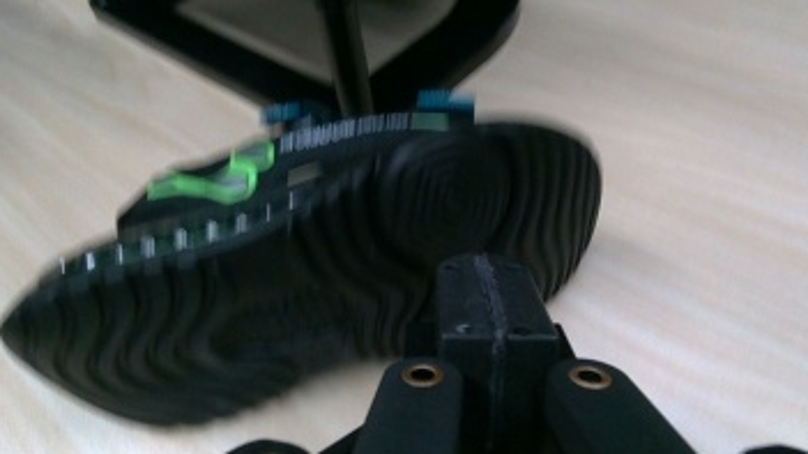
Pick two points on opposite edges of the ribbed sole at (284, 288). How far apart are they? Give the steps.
Physical size ≈ 17.8 cm
Endpoints: (44, 372), (600, 179)
Size in pixels = √((600 − 44)² + (372 − 179)²) = 589 px
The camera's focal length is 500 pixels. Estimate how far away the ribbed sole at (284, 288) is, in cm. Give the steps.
Distance from the camera = focal length × physical size / size in pixels = 500 × 17.8 / 589 = 15.1 cm
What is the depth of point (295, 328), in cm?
15.0
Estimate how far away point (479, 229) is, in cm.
14.4
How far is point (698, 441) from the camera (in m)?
0.162
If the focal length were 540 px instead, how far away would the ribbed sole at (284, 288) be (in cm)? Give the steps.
Distance from the camera = focal length × physical size / size in pixels = 540 × 17.8 / 589 = 16.3 cm
